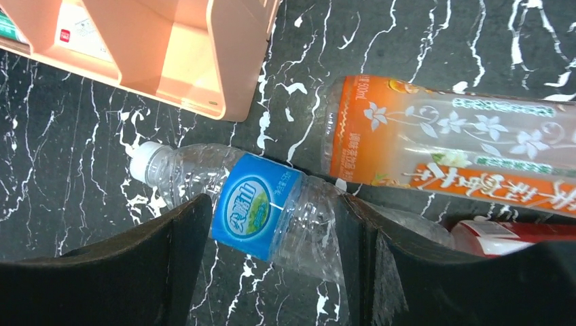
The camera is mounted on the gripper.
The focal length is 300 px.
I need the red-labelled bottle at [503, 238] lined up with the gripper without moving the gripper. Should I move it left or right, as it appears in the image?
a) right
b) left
b
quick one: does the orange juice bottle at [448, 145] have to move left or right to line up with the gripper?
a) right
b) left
b
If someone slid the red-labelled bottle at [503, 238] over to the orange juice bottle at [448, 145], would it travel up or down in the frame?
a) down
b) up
b
